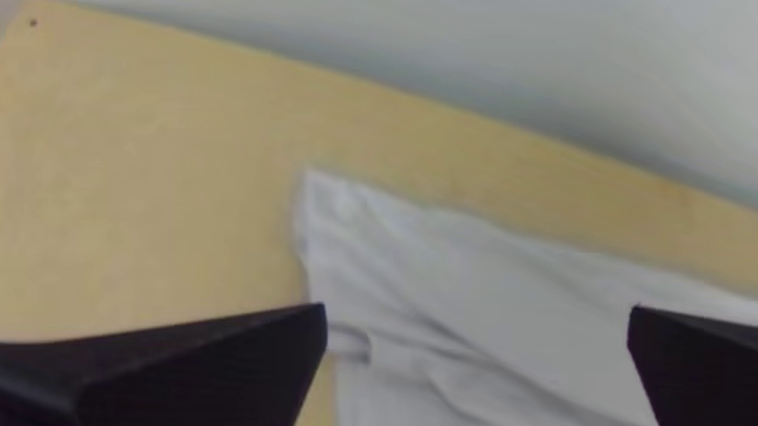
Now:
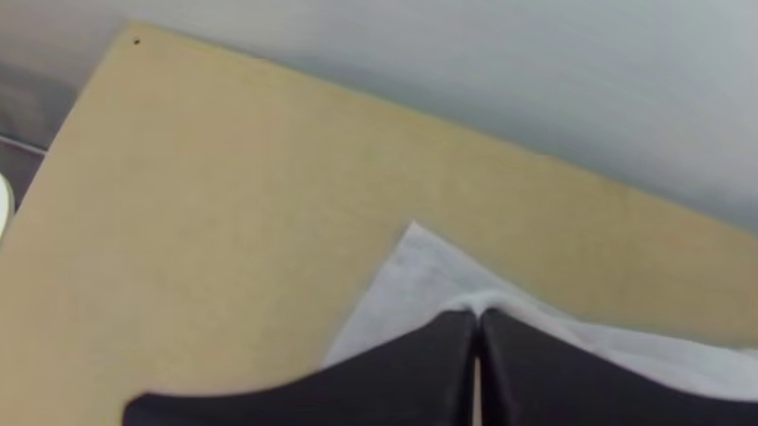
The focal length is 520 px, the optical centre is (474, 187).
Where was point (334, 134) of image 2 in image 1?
[283, 133]
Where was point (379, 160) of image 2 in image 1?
[348, 169]
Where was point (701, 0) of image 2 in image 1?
out of view
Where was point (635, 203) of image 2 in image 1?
[699, 210]
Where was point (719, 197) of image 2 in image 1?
out of view
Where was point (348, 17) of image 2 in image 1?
out of view
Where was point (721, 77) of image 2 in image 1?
out of view
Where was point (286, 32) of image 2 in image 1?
out of view
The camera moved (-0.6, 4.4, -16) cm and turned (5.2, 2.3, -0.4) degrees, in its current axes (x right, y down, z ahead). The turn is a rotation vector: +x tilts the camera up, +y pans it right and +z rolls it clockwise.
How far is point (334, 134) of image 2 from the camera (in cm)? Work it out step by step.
Same point in image 1: (283, 133)
Lens distortion: too large to triangulate
Depth by eye ~ 49.4 cm
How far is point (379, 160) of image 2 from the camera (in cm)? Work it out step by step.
Same point in image 1: (348, 169)
Lens distortion: small
Corrected for the turn = (348, 169) rotated by (-5.2, -2.3, 0.4) degrees = (325, 215)
Shift in y = 215 - 160 = 55 px
Pixels from centre = 215 - 187 = 28 px
Depth = (focal length * move down - pixels from centre * move ahead) / shift = (520 * 4.4 - 28 * (-16)) / 55 = (2288 - (-448)) / 55 = 2736 / 55 = 49.7 cm
